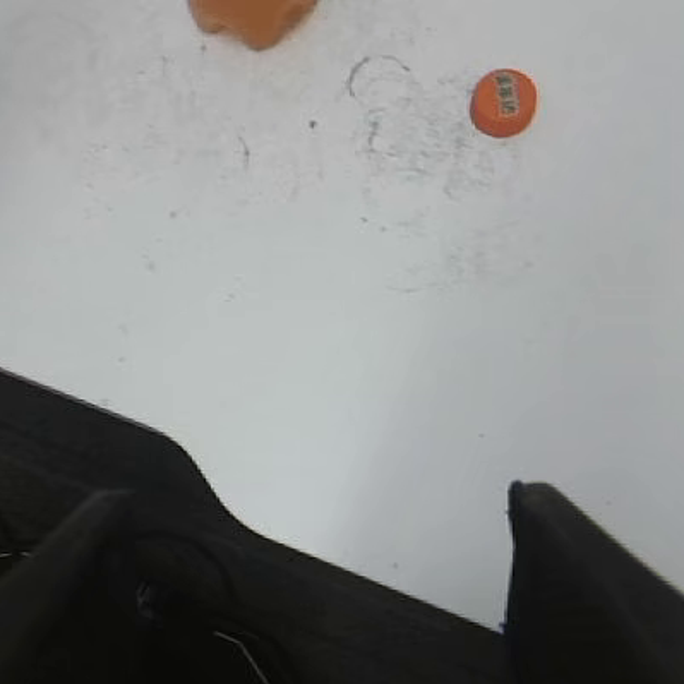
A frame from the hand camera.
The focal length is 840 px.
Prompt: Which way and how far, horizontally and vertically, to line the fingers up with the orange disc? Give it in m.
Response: Right 0.088 meters and up 0.032 meters.

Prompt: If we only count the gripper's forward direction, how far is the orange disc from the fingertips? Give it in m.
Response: About 0.296 meters.

